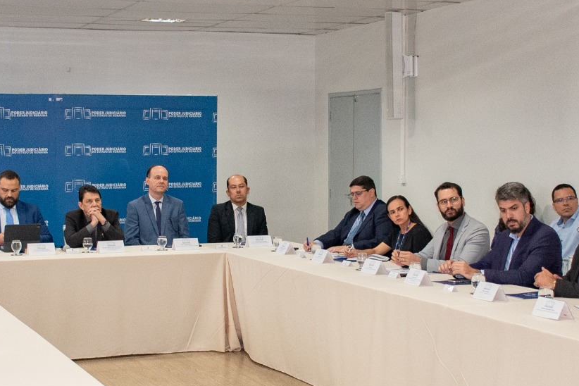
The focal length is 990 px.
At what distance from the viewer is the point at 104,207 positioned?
9530 mm

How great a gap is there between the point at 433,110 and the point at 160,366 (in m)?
3.59

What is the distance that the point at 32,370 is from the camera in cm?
295

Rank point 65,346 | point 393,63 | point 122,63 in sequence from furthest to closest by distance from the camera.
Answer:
point 122,63 → point 393,63 → point 65,346

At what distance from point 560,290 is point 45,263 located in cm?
323

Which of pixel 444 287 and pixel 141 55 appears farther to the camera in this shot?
pixel 141 55

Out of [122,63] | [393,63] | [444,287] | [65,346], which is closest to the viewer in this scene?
[444,287]

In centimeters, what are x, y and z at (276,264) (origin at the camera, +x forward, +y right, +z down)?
(598, -8, 43)

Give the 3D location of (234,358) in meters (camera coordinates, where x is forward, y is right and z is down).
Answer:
(6.50, -0.37, 1.09)

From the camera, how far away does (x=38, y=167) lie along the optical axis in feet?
30.8

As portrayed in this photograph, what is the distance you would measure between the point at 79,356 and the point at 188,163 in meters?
3.84

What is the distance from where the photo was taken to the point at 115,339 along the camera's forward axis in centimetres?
645

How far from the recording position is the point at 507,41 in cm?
763

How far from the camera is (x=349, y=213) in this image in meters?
6.95

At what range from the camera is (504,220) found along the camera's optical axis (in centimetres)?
523

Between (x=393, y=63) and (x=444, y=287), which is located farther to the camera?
(x=393, y=63)

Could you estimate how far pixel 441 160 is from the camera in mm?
8465

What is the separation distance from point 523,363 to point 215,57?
23.6ft

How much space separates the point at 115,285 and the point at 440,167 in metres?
3.29

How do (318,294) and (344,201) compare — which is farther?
(344,201)

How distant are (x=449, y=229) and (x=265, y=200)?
4.98m

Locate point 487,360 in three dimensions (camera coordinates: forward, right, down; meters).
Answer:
(3.95, 0.79, 0.67)

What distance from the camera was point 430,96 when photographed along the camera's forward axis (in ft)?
28.1
